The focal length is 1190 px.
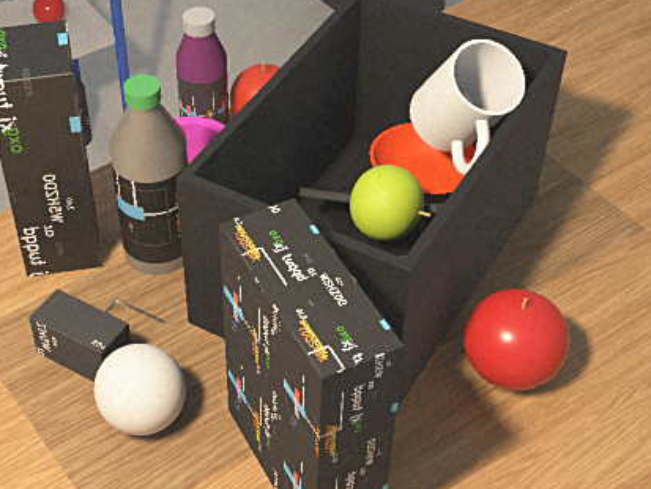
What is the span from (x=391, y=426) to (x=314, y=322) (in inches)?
3.98

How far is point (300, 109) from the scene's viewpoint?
106.5cm

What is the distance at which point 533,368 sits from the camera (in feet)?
3.11

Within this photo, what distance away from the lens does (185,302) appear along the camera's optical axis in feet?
3.46

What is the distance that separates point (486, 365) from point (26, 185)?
41.0cm

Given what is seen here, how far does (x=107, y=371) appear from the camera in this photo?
35.91 inches

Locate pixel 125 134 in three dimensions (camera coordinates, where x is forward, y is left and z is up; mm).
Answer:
(981, 166, 91)

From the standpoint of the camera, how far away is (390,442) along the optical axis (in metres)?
0.82

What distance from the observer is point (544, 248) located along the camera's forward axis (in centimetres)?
111.4

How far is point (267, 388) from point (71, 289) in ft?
0.96

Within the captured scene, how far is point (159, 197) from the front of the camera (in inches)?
39.80

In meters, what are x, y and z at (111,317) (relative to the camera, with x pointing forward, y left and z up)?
(0.975, 0.178, -0.061)

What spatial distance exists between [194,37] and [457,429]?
0.44 metres

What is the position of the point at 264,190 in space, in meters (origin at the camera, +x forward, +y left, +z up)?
(1.057, 0.055, 0.048)

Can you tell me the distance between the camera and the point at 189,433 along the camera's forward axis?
3.126ft

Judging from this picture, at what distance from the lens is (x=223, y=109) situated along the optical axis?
1.17m
